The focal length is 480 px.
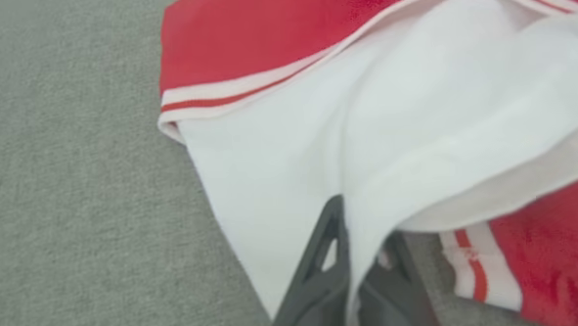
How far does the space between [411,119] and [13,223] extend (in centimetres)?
14.4

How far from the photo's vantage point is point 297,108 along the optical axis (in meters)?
0.149

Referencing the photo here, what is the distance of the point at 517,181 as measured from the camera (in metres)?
0.086

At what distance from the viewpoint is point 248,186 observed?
0.488ft

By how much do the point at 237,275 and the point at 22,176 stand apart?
98 millimetres

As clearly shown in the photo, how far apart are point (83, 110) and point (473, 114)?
0.529 ft

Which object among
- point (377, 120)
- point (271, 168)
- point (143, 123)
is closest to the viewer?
point (377, 120)

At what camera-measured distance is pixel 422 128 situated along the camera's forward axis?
10.3 centimetres

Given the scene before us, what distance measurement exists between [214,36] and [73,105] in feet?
0.241

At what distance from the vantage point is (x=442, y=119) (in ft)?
0.329

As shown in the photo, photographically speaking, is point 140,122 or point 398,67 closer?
point 398,67

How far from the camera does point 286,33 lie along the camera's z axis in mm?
160

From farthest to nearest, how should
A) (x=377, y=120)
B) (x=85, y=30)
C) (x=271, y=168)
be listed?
1. (x=85, y=30)
2. (x=271, y=168)
3. (x=377, y=120)

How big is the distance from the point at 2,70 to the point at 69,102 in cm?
5.3

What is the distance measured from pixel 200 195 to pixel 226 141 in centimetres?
2.1

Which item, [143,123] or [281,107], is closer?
[281,107]

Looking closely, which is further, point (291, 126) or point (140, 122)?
point (140, 122)

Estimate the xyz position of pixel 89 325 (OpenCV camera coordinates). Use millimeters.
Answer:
(-58, 48, 147)

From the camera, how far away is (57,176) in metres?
0.183

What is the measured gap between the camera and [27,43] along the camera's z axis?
244 mm

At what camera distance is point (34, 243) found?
168 mm

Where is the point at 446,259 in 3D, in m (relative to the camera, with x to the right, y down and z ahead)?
(0.045, 0.028, 0.134)

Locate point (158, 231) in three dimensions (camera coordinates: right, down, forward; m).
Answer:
(-0.041, 0.022, 0.159)
